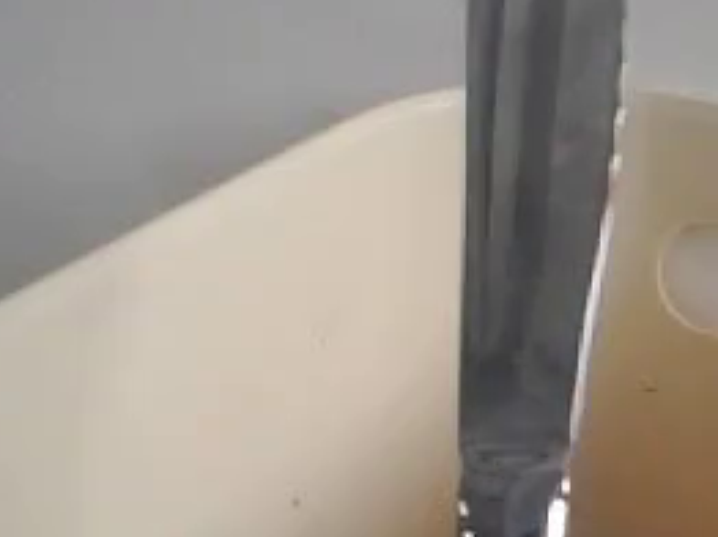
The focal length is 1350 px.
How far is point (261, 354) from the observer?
26.1 cm

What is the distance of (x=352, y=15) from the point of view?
1.005ft

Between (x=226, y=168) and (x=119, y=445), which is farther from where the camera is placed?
(x=226, y=168)

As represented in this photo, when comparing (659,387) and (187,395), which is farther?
(659,387)

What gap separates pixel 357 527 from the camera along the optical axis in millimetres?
297

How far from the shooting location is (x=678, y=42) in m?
0.270

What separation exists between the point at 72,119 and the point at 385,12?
4.11 inches

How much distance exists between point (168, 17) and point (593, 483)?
0.497ft

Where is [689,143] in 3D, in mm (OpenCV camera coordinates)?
(68, -26, 275)

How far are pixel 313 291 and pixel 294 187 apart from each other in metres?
0.022

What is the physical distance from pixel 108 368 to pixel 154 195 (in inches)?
5.50

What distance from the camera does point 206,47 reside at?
1.090 ft

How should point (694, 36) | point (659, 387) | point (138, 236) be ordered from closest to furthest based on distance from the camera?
point (138, 236), point (694, 36), point (659, 387)

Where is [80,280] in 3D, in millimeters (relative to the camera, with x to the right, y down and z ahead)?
(-44, 2, 223)

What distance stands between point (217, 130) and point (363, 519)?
0.107m

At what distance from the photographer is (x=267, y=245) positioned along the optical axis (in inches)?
10.10

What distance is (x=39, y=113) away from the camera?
37.1cm

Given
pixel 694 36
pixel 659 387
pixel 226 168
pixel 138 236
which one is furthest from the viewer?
pixel 226 168

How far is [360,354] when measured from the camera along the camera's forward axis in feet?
0.933

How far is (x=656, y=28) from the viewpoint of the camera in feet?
0.890

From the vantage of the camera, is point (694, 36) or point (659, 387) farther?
point (659, 387)

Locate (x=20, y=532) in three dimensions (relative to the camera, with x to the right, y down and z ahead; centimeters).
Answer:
(-5.4, 4.2, 22.3)

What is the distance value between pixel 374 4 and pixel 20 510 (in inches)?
5.45
